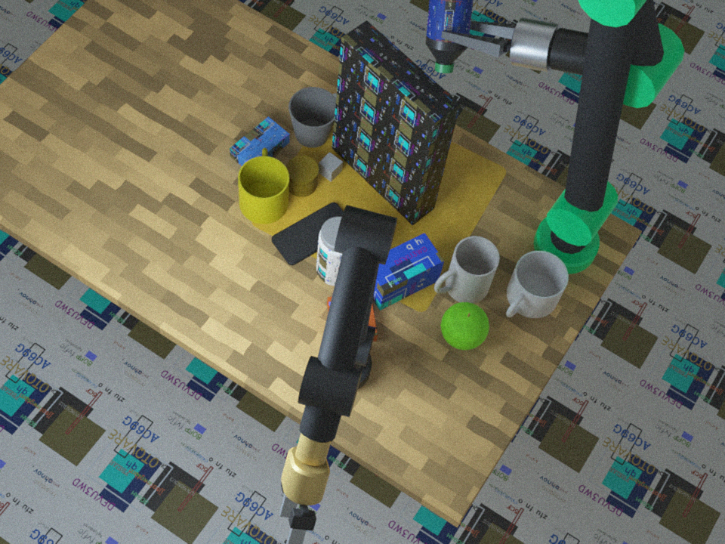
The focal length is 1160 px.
For this image, determine the depth of point (x=418, y=30).
[a] 1532 centimetres
[b] 3329 centimetres
[c] 705 centimetres
[d] 324 centimetres
d
So which is further, the bottle near (x=448, y=21) or the box near (x=260, y=140)?
[a] the bottle
[b] the box
b
I need to know which of point (x=624, y=59) and the cube near (x=330, y=167) is farther from the camera.
[a] point (x=624, y=59)
[b] the cube near (x=330, y=167)
b
What's the distance to the cylinder near (x=302, y=175) from the camera position?
[a] 343 centimetres
[b] 950 centimetres
[c] 571 centimetres
[d] 206 centimetres
d
Of point (x=422, y=57) and point (x=414, y=258), which sits deeper in the scene?
[a] point (x=414, y=258)
[b] point (x=422, y=57)
b
Depth to point (x=624, y=118), please.
[a] 315 centimetres
[b] 887 centimetres
[c] 529 centimetres
[d] 188 centimetres
a
What is the depth value of point (x=468, y=246)?
[a] 93 centimetres
[b] 425 centimetres
[c] 199 centimetres
c
Give me the range from the camera to point (x=266, y=122).
[a] 77 centimetres
[b] 213 centimetres
[c] 128 centimetres
[d] 354 centimetres
b
